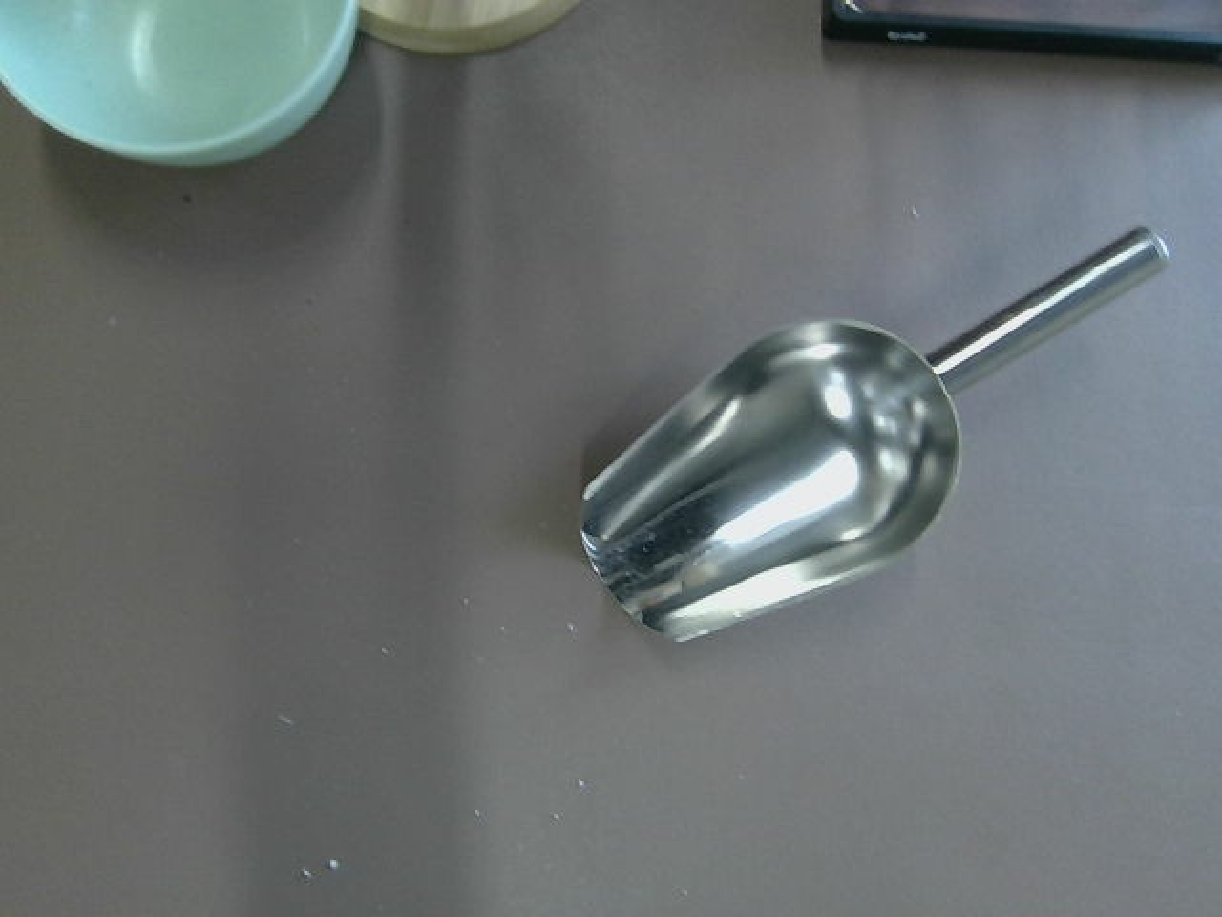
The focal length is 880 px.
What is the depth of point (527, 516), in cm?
35.7
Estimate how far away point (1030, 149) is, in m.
0.372
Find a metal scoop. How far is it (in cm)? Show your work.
Position in the image: (808, 459)
Edges: (817, 323), (946, 497)
Span in the image = √((946 - 817)² + (497 - 323)²) = 217 px
Physical span ≈ 8.0 cm
Distance from the camera = focal length · physical span / span in the image = 880 · 8.0 / 217 = 32.4 cm
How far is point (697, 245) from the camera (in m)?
0.364
